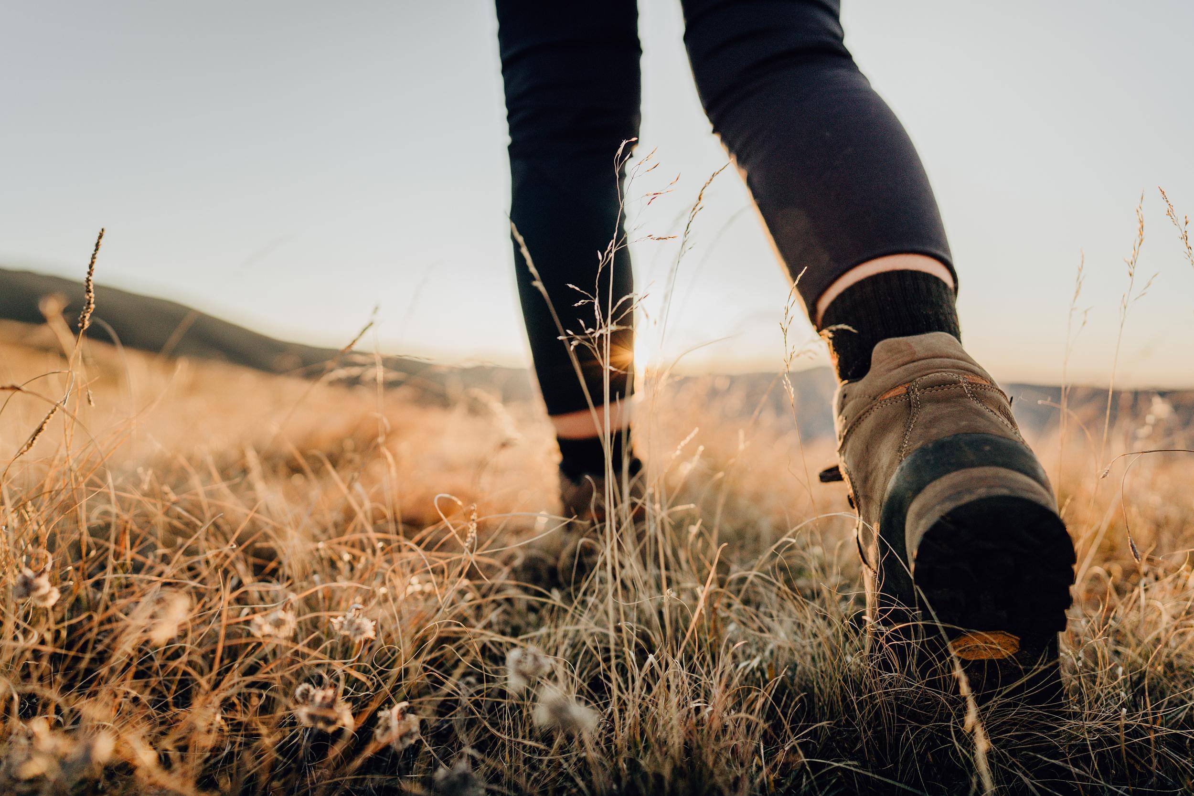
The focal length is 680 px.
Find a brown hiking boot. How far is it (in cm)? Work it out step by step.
Pixel: (953, 518)
Opposite edges: (889, 339), (1021, 697)
Span in pixels = √((1021 − 889)² + (697 − 339)²) = 382 px
Real span ≈ 19.1 cm
Depth = focal length × real span / span in pixels = 680 × 19.1 / 382 = 34.0 cm
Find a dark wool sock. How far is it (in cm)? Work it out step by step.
Pixel: (885, 316)
Opposite edges: (829, 342), (952, 288)
Span in pixels = √((952 − 829)² + (342 − 288)²) = 134 px
Real span ≈ 7.8 cm
Depth = focal length × real span / span in pixels = 680 × 7.8 / 134 = 39.6 cm
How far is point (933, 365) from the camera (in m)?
0.38
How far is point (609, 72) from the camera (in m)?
0.51
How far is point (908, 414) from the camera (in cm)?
37.0
